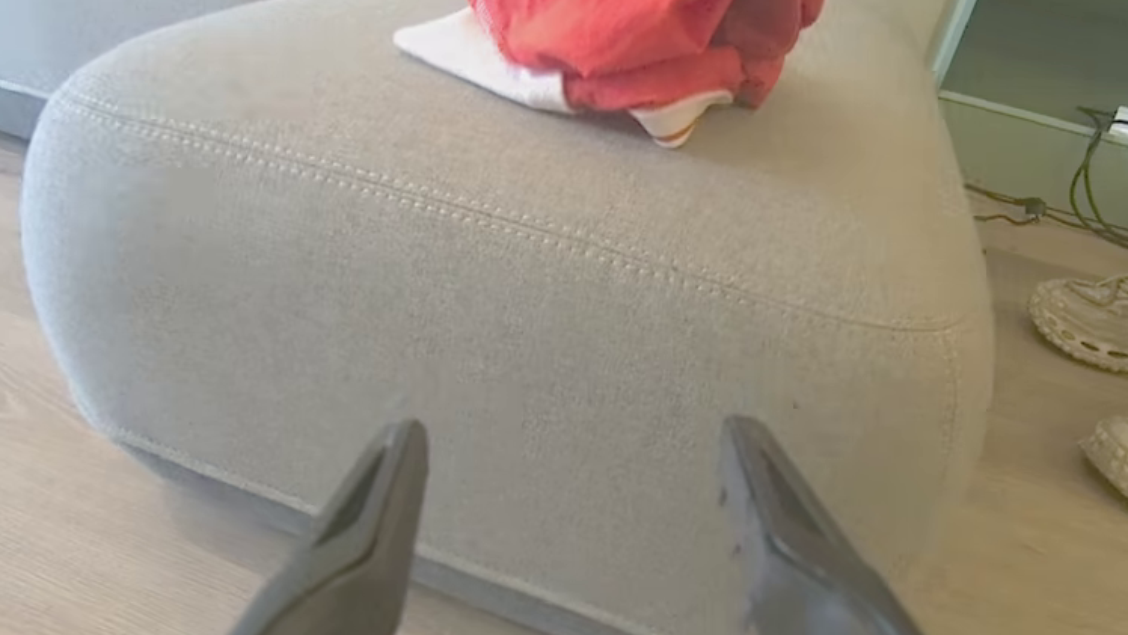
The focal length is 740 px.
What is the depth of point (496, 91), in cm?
39.6
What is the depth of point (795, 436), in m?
0.342
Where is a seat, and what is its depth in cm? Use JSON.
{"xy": [542, 266], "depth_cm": 34.7}
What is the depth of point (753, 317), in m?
0.333
